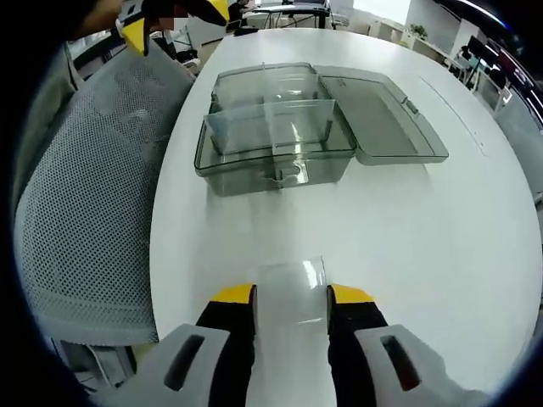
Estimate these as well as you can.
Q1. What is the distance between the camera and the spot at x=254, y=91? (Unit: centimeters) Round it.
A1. About 21 centimeters.

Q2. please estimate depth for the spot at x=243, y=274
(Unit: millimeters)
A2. About 128 millimeters.

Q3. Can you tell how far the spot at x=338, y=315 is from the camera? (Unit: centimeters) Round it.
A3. About 7 centimeters.

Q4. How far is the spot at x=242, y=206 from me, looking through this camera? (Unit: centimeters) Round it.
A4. About 15 centimeters.

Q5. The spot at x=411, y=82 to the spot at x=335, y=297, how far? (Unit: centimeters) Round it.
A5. About 47 centimeters.

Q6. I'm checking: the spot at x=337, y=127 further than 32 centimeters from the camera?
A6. No.

